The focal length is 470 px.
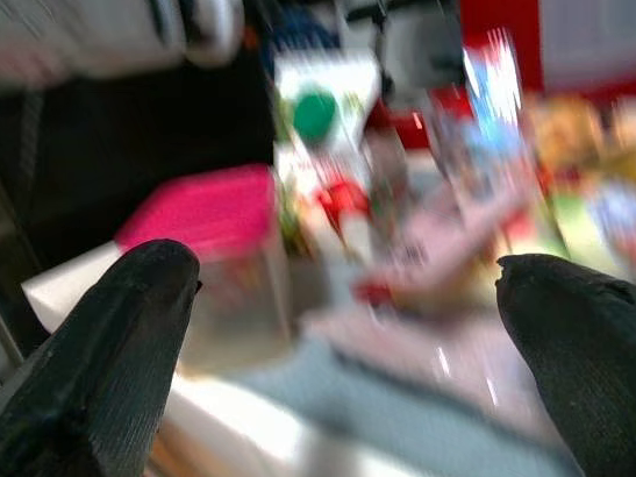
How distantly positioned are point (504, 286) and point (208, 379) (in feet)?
0.497

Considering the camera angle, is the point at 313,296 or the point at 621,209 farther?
the point at 313,296

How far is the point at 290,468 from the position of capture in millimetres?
161

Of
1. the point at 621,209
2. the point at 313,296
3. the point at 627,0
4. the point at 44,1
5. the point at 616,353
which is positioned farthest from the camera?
the point at 627,0

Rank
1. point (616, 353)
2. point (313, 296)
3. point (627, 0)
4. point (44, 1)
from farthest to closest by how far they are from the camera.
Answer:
point (627, 0) > point (313, 296) > point (44, 1) > point (616, 353)

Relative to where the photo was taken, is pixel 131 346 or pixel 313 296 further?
pixel 313 296

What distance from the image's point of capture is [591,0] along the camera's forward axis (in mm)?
343

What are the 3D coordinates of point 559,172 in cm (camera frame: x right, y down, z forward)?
(9.0, -2.4, 17.3)

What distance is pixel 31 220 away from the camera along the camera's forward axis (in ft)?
1.583

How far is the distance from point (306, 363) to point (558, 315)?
13.3cm

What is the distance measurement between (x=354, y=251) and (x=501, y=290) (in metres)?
0.179

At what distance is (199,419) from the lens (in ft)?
0.672

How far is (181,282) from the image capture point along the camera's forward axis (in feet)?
0.308

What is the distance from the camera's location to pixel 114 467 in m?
0.065

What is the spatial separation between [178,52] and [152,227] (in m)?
0.102

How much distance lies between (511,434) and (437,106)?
0.429ft

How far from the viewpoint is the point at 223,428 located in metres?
0.189

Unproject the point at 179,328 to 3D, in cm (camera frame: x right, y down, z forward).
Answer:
(-2.7, 1.8, 9.3)

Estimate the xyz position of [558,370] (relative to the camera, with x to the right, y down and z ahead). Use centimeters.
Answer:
(4.2, 2.3, 8.2)

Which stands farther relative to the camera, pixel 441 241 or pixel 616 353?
pixel 441 241

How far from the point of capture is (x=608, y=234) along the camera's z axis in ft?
0.449

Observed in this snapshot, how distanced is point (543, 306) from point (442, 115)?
13.3 centimetres

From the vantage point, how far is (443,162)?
210mm
